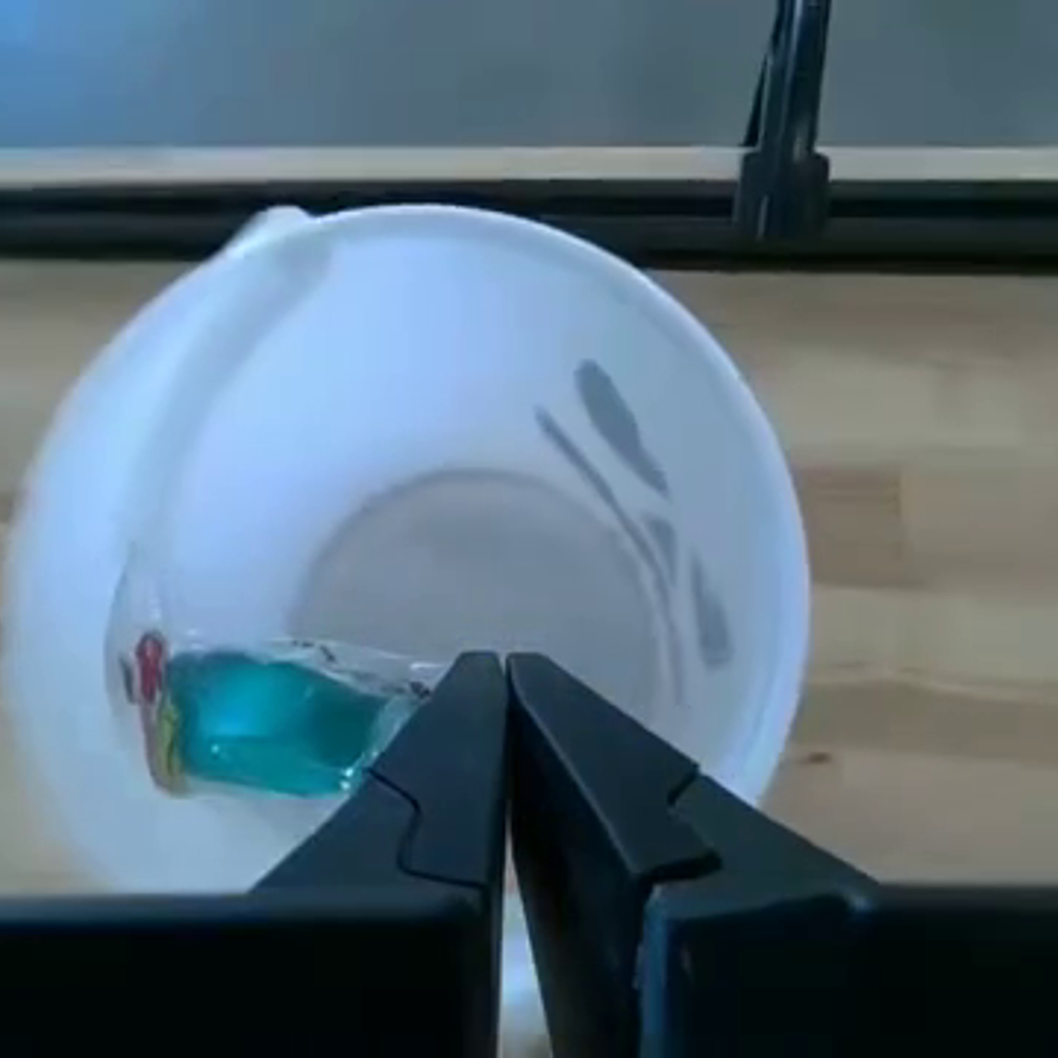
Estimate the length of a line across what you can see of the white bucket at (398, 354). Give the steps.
Physical size: about 15.3 cm
Opposite edges: (8, 593), (780, 458)
Size in the image = sqrt((780 - 8)^2 + (593 - 458)^2) = 784 px
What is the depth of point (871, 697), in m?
0.257
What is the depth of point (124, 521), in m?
0.217
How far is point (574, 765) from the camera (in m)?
0.076
